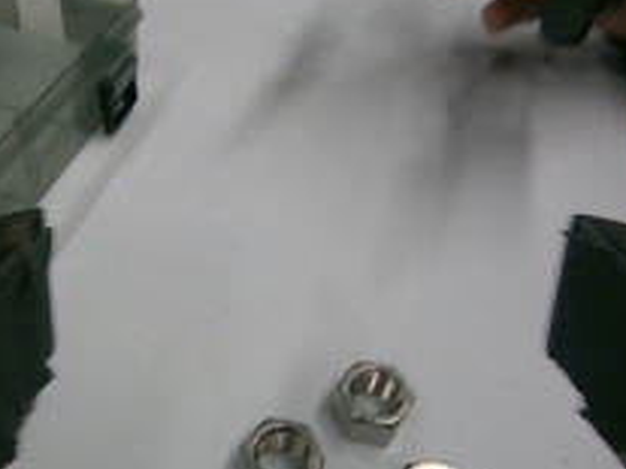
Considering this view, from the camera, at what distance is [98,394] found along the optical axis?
191 mm

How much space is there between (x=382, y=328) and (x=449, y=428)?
0.039 m

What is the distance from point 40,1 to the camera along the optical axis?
0.288 metres

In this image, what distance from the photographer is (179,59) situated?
32.2 cm

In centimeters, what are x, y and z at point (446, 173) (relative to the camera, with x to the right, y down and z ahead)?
(5.6, -2.6, 28.8)

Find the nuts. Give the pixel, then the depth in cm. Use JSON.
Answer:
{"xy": [370, 422], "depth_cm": 18.9}

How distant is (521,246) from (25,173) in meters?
0.188

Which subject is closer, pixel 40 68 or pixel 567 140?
pixel 40 68

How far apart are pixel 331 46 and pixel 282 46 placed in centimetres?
2.6

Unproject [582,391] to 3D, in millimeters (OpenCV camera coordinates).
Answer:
(37, 22, 96)

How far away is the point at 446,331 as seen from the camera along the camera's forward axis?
229 millimetres

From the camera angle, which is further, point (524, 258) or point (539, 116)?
point (539, 116)

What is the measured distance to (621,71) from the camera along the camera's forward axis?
37.2 cm

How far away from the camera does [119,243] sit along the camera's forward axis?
0.234 m

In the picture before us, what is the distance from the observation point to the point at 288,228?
0.251 m

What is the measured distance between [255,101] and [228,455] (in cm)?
17.3

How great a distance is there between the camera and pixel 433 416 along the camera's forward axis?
8.10 inches

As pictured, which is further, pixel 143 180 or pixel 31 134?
pixel 143 180
